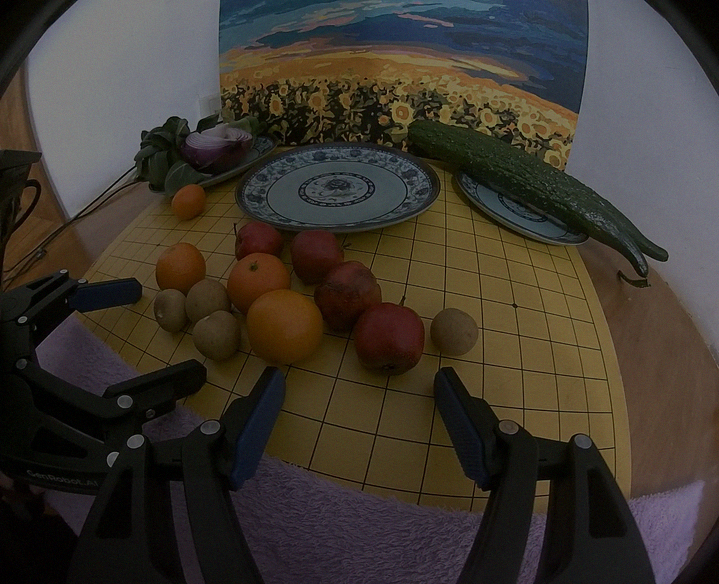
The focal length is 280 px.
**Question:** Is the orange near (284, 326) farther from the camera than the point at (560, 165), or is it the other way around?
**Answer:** point at (560, 165)

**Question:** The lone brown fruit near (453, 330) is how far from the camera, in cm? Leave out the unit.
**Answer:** 12.1

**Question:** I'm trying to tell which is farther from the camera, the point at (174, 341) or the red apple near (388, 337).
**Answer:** point at (174, 341)

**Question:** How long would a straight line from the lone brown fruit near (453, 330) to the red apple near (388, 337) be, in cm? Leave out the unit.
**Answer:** 3.4

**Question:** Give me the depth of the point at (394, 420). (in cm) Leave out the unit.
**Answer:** 11.3

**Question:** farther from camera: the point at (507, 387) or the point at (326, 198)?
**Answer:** point at (326, 198)

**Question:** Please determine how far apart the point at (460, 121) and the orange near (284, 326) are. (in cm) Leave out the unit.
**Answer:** 30.8

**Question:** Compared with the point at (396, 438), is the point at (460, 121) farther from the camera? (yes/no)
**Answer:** Yes.

